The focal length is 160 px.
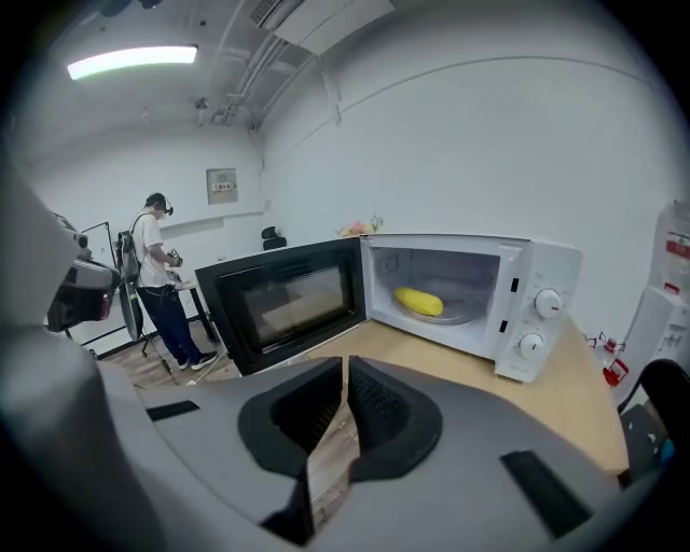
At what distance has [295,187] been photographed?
1861 mm

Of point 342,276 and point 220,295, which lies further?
point 342,276

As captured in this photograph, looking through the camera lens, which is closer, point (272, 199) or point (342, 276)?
point (342, 276)

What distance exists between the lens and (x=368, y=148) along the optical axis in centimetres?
110.6

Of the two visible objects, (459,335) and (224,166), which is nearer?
(459,335)

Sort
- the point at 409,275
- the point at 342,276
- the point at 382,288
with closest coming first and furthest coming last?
the point at 342,276 < the point at 382,288 < the point at 409,275

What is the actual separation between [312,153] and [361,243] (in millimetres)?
1751

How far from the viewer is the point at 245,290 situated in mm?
267

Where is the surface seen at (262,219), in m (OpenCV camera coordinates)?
(-1.482, -1.012, 2.640)

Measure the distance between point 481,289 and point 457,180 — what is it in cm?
74.7

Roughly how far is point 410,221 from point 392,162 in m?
0.46

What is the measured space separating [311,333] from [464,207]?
105.7cm

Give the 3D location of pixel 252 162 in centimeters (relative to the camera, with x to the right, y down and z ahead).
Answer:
(-162.2, -199.2, 228.4)

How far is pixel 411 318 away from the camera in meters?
0.38

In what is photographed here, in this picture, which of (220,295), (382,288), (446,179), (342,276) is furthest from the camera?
(446,179)

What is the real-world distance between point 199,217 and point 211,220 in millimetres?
189

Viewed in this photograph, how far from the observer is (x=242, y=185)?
2.25m

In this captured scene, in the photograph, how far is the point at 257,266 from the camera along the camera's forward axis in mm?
269

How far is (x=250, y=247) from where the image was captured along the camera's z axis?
2.57 meters

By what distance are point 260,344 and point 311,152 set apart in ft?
6.46

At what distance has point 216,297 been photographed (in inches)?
9.14

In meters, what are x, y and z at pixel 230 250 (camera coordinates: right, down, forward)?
(-1.880, -0.415, 2.319)

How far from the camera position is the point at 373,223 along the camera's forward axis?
0.57 m
